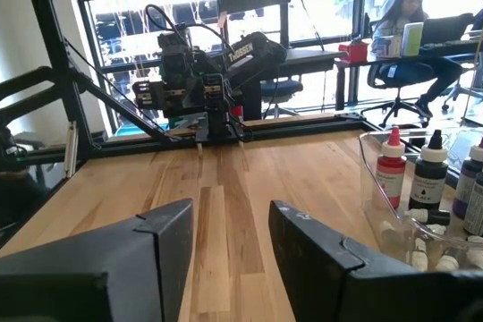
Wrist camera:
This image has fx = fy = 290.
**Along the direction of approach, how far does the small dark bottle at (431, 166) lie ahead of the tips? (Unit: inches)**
approx. 9.6 in

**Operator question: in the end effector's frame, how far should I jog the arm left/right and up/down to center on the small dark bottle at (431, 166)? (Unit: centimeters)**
27.2 cm right; 7.8 cm down

